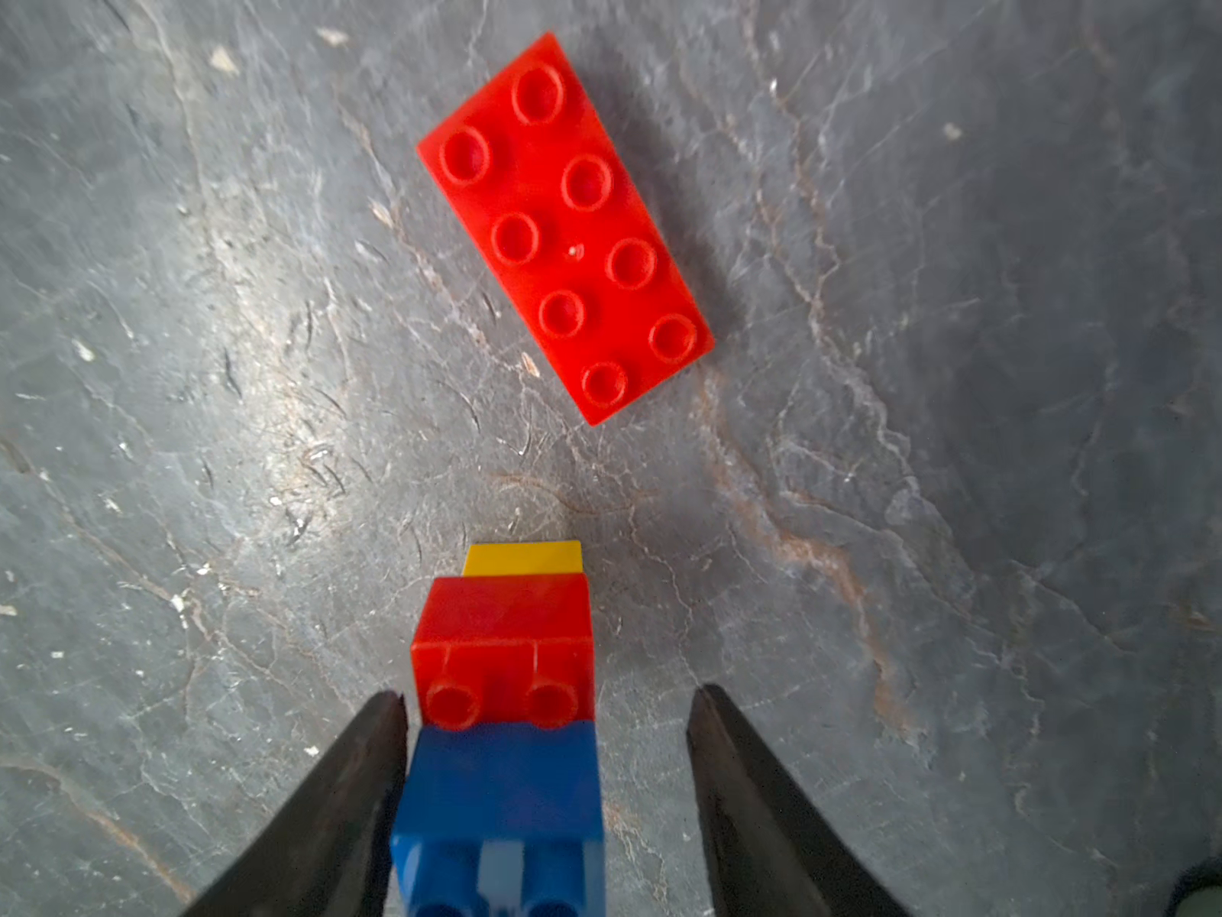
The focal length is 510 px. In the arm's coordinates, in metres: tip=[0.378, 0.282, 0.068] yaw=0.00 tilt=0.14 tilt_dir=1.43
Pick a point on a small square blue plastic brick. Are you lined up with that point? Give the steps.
Small square blue plastic brick: pixel (497, 826)
Going straight down, the gripper lands at: (548, 736)
Error right in the picture ≈ -0.008 m
Error up in the picture ≈ 0.004 m
Picture right, in the arm's axes = (cos(yaw), sin(yaw)) = (cos(0.00), sin(0.00)) = (1.000, 0.000)
Picture up, in the arm's axes = (-sin(yaw), cos(yaw)) = (0.000, 1.000)
Move = error right × picture right + error up × picture up = -0.008 × (1.000, 0.000) + 0.004 × (0.000, 1.000) = (-0.008, 0.004) m
Target = tip + move = (0.378, 0.282) + (-0.008, 0.004) = (0.370, 0.286) m
Distance to move = √((-0.008)² + 0.004²) = 0.009 m
Lined up (within 0.02 m)? 0.009 < 0.02, so yes
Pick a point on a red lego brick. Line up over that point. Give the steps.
Red lego brick: pixel (522, 160)
Going straight down, the gripper lands at: (548, 736)
Error right in the picture ≈ -0.005 m
Error up in the picture ≈ 0.094 m
Picture right, in the arm's axes = (cos(yaw), sin(yaw)) = (cos(0.00), sin(0.00)) = (1.000, 0.000)
Picture up, in the arm's axes = (-sin(yaw), cos(yaw)) = (0.000, 1.000)
Move = error right × picture right + error up × picture up = -0.005 × (1.000, 0.000) + 0.094 × (0.000, 1.000) = (-0.005, 0.094) m
Target = tip + move = (0.378, 0.282) + (-0.005, 0.094) = (0.373, 0.376) m
Distance to move = √((-0.005)² + 0.094²) = 0.094 m
Already lined up (within 0.02 m)? 0.094 ≥ 0.02, so no
